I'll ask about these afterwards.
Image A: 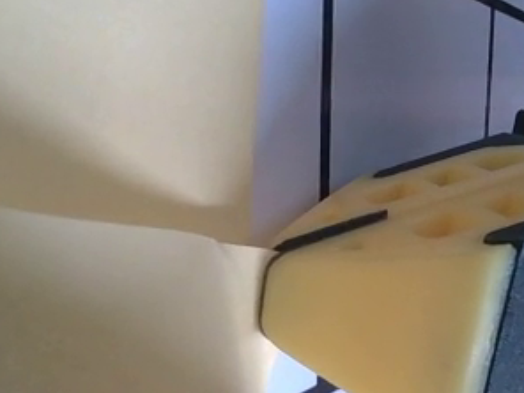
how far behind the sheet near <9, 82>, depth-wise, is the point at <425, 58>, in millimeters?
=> 97 millimeters.
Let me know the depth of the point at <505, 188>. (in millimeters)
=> 122 millimeters.
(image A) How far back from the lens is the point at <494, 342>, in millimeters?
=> 101 millimeters.
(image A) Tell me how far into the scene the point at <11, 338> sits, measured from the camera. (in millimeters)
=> 93 millimeters.
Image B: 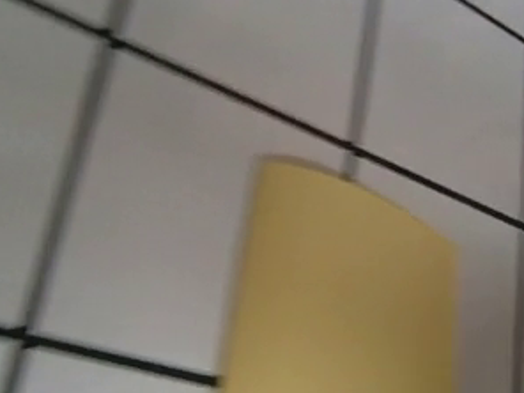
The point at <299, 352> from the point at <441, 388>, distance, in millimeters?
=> 67 millimeters.
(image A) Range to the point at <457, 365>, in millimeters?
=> 101 millimeters.
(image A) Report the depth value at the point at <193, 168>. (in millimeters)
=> 119 millimeters.
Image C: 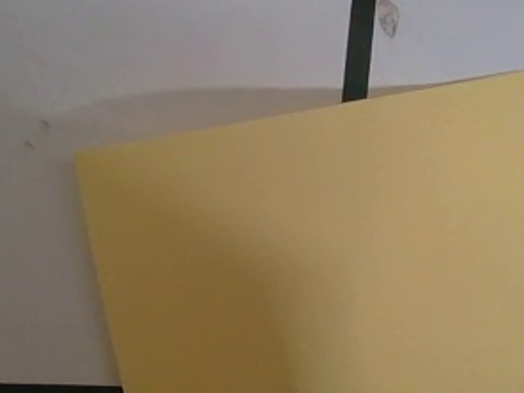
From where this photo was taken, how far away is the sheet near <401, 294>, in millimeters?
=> 101 millimeters.
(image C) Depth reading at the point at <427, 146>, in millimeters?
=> 104 millimeters.
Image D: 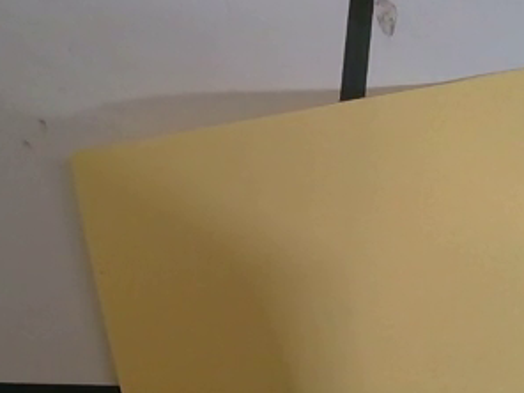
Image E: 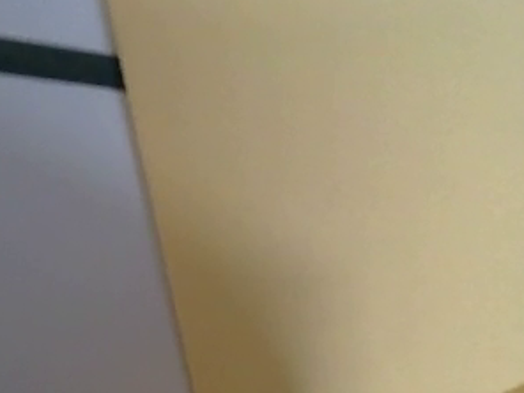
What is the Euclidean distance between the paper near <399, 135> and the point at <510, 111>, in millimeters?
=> 22 millimeters.
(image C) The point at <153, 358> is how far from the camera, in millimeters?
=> 87 millimeters.
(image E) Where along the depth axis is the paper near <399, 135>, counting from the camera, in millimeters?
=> 100 millimeters.
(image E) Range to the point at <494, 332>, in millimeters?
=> 107 millimeters.
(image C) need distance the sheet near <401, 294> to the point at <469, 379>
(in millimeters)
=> 19 millimeters.
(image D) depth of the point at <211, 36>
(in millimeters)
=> 92 millimeters.
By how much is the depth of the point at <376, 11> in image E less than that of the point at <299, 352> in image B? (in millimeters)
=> 141 millimeters.
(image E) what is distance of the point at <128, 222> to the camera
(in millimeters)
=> 84 millimeters.
